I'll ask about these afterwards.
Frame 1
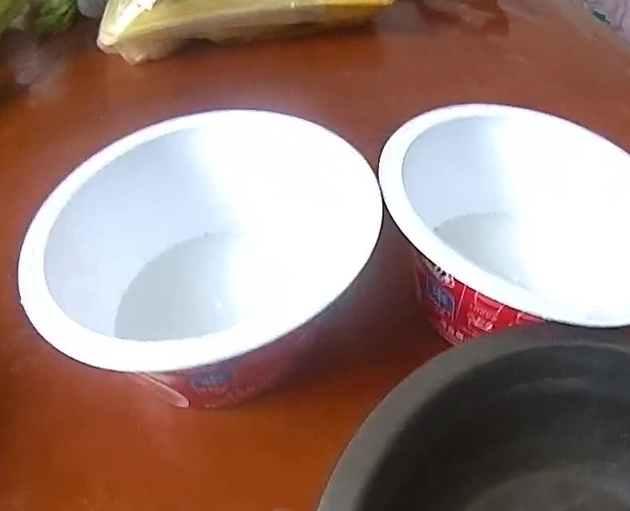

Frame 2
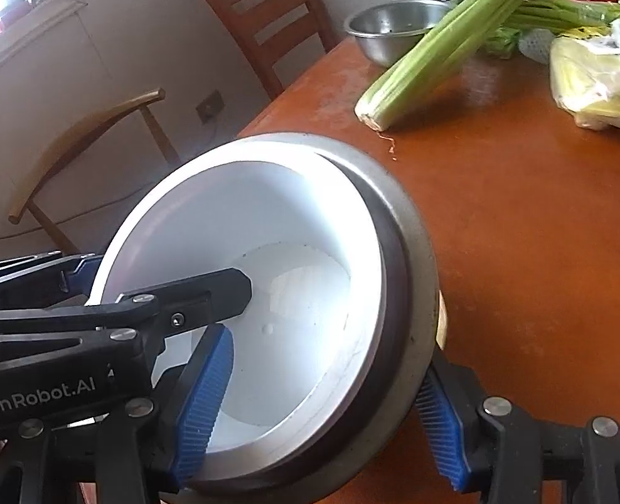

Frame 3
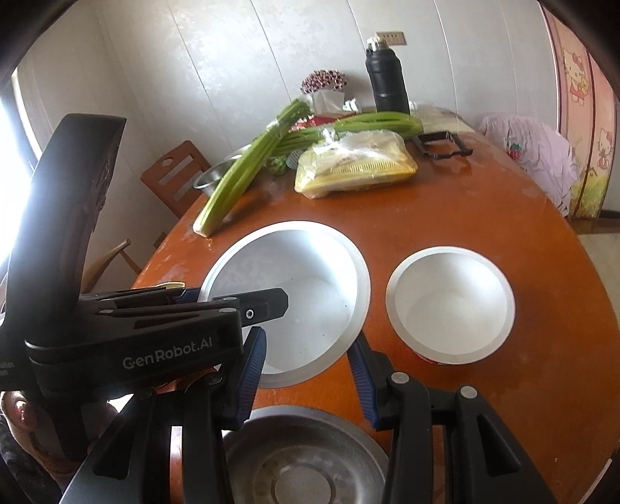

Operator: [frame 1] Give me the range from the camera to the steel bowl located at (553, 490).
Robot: about 13.2 centimeters
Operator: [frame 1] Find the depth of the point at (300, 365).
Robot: about 17.2 centimeters
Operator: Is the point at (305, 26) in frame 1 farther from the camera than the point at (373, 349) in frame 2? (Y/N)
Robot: Y
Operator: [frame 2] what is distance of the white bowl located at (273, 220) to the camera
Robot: about 15.1 centimeters
